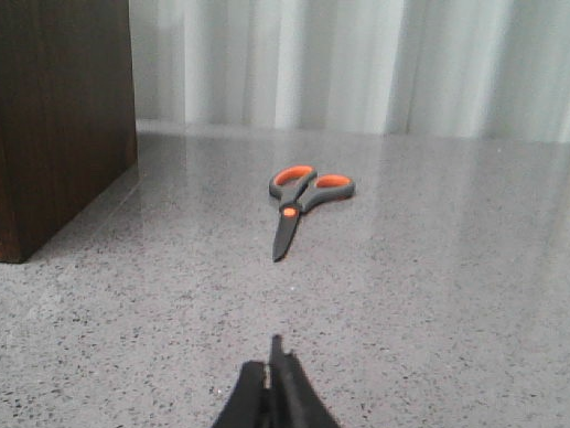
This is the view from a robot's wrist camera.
Operator question: is the scissors @ (300, 190) to the gripper's left in this view?
no
What is the forward (approach-axis) distance from the jaw tips to the scissors @ (300, 190)? A rough figure will do.
0.38 m
